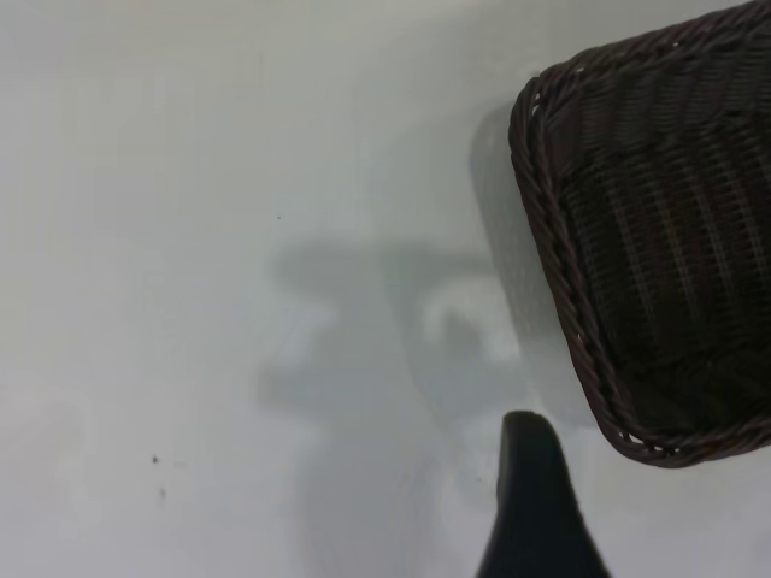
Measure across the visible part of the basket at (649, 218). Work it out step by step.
Actual span ≈ 19.8 cm
Edges: (639, 36), (639, 461)
Apparent span = 461 - 36 = 425 px
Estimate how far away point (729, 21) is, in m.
0.35
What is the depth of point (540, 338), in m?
0.45
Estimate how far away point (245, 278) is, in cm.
44.9
